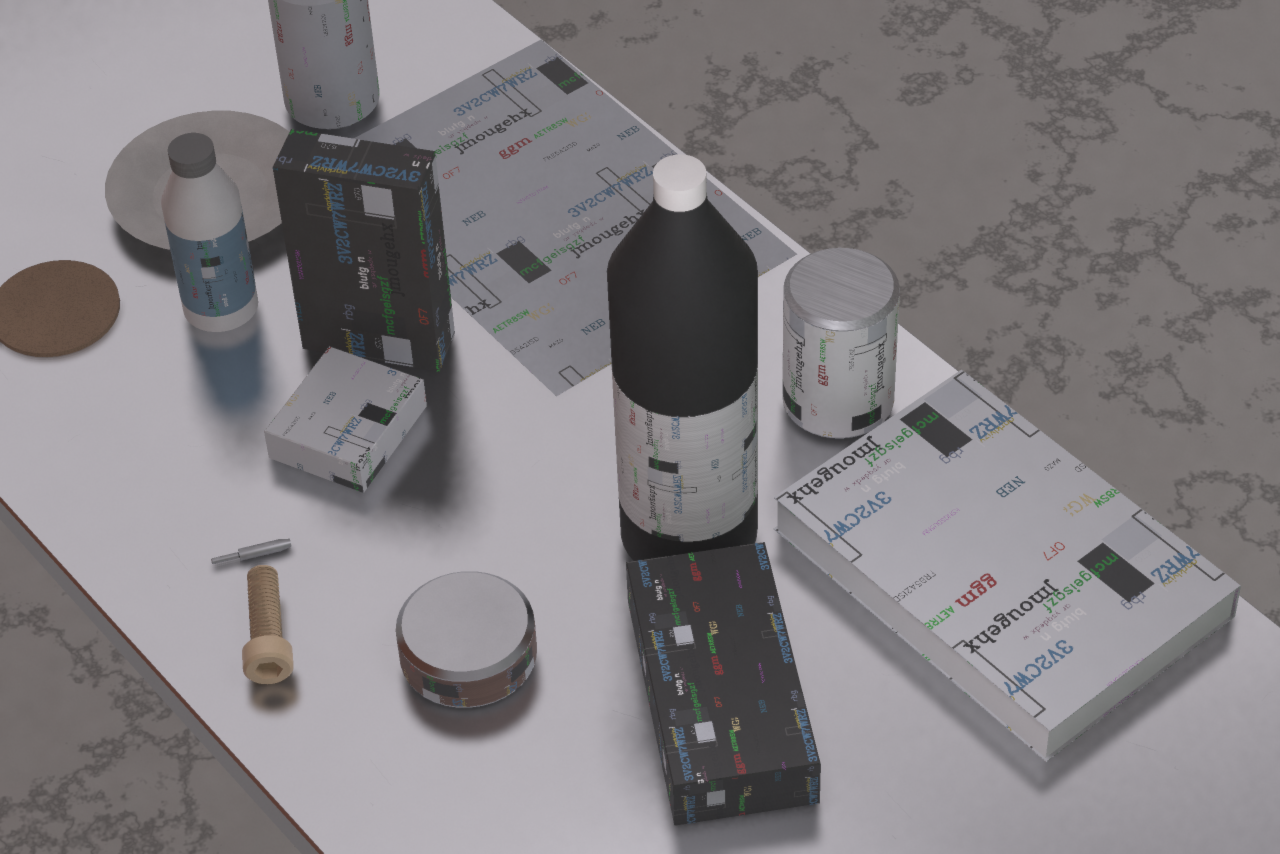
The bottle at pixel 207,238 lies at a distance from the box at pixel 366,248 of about 0.1 m.
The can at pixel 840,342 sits 1.9 m from the camera.
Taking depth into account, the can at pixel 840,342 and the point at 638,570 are 0.2 m apart.
